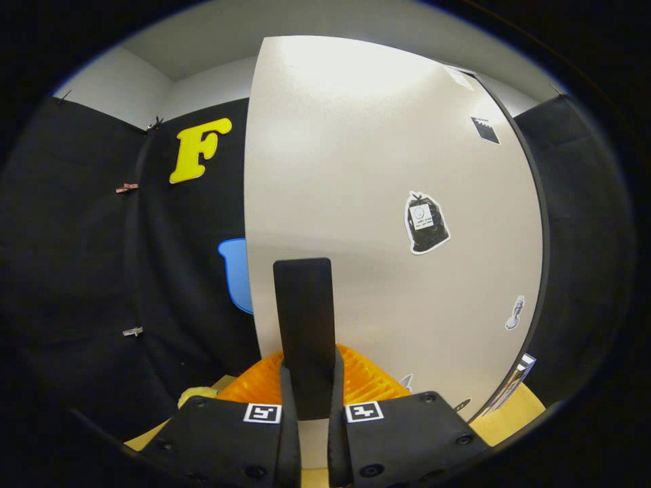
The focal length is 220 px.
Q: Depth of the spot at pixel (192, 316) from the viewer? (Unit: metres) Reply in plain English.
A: The distance between the lens and the spot at pixel (192, 316) is 0.66 m.
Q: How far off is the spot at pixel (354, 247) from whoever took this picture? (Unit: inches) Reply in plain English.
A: The camera is separated from the spot at pixel (354, 247) by 6 in.
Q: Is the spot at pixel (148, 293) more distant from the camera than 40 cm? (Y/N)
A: Y
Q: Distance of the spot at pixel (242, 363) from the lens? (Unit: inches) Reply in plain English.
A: Along the camera's viewing axis, the spot at pixel (242, 363) is 26 in out.
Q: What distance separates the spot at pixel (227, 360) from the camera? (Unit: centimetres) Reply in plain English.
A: The distance between the lens and the spot at pixel (227, 360) is 66 cm.
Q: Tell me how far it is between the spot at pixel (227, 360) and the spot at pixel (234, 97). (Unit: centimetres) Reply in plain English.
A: Going straight from the spot at pixel (227, 360) to the spot at pixel (234, 97) covers 133 cm.
